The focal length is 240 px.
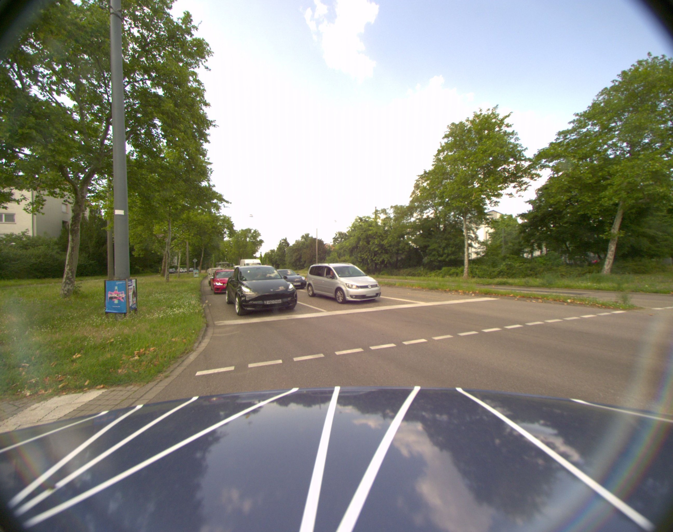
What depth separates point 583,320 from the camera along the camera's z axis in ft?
21.4

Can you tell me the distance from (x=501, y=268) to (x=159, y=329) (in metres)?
26.2

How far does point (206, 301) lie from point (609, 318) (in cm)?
1539

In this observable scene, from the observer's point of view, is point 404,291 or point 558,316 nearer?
point 558,316

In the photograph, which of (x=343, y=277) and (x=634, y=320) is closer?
(x=634, y=320)

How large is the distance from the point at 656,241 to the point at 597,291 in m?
20.1

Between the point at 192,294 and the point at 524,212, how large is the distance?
33.3m

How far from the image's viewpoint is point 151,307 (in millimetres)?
9022

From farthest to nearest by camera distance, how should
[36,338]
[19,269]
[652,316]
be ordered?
1. [19,269]
2. [652,316]
3. [36,338]

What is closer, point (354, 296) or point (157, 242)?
point (354, 296)

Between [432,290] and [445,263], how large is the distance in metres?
16.8

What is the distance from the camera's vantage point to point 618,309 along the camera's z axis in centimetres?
740

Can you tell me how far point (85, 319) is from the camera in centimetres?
742

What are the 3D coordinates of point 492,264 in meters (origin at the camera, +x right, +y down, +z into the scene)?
(16.68, -0.42, 25.54)

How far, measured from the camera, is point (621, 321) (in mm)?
6251

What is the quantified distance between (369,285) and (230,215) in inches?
1401

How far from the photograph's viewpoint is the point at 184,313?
6.74 metres

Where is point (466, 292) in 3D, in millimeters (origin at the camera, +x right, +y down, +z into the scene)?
(6126, 1140, 11225)

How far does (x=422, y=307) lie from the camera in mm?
8863

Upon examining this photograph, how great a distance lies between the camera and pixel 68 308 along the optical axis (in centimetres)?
921

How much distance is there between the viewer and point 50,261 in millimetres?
27264

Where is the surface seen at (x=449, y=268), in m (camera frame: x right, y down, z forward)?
(12.18, 0.02, 25.69)

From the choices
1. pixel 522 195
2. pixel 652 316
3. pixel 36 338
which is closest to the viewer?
pixel 36 338
